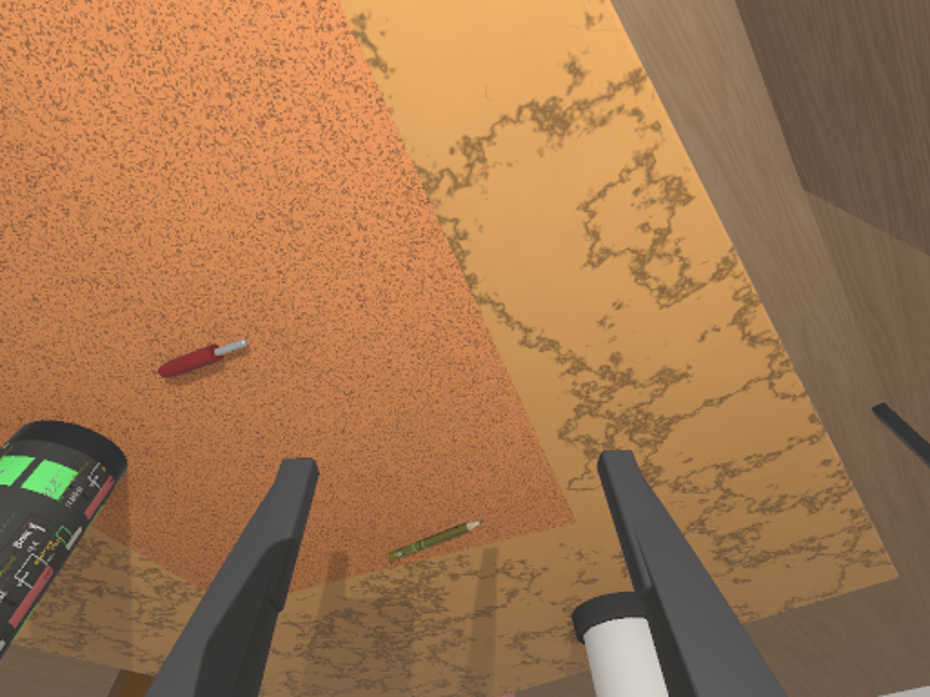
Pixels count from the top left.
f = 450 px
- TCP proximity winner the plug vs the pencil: plug
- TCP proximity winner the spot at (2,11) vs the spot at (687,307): spot at (687,307)
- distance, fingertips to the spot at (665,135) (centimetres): 15
